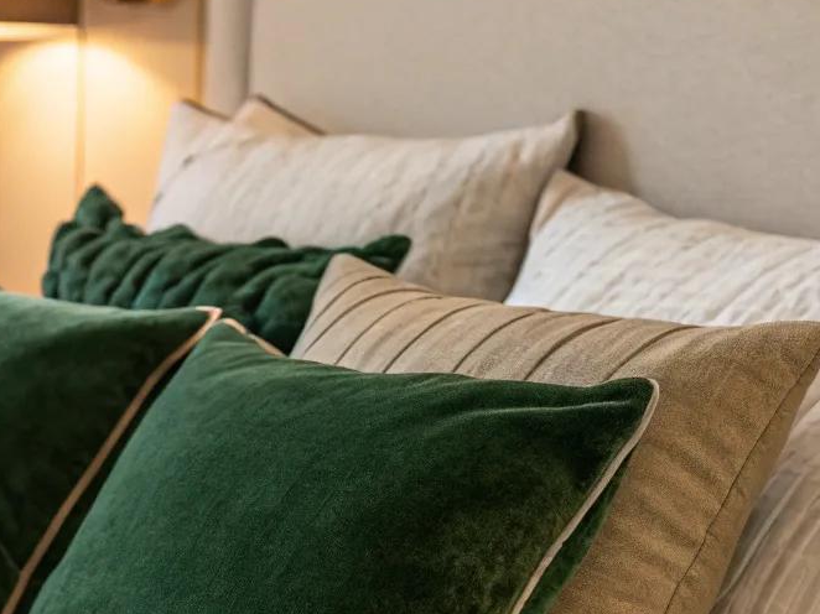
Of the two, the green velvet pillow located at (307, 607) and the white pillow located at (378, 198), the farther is the white pillow.
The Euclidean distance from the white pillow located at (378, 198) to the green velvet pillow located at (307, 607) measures eighty-nine centimetres.
